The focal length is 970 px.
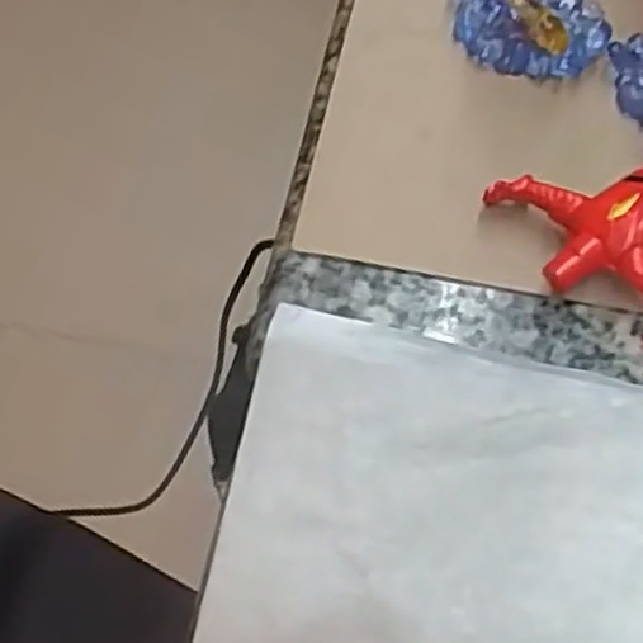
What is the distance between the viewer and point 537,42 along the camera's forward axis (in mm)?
222

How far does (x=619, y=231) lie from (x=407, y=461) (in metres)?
0.061

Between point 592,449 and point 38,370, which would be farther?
point 38,370

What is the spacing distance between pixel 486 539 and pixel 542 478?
16 millimetres

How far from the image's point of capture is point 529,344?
19.4 cm

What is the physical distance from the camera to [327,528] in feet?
0.588

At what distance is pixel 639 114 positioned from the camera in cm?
21.6

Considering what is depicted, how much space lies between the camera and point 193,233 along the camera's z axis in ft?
5.359

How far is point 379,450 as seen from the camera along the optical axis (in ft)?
0.606

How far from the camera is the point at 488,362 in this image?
7.49 inches

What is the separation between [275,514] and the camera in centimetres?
18.1

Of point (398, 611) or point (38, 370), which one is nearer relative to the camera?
point (398, 611)

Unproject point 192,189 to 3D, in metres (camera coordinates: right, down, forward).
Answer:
(-0.208, -0.212, 1.577)

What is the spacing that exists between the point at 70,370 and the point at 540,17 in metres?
0.863

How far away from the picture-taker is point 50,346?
3.346ft

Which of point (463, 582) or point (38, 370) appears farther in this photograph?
point (38, 370)

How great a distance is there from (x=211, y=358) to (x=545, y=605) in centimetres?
81.4

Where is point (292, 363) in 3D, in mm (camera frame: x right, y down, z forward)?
(-6, 8, 190)

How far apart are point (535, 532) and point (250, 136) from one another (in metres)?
1.314

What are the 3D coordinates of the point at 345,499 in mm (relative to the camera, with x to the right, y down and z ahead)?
(5, 33, 181)

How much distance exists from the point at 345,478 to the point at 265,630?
0.103 ft
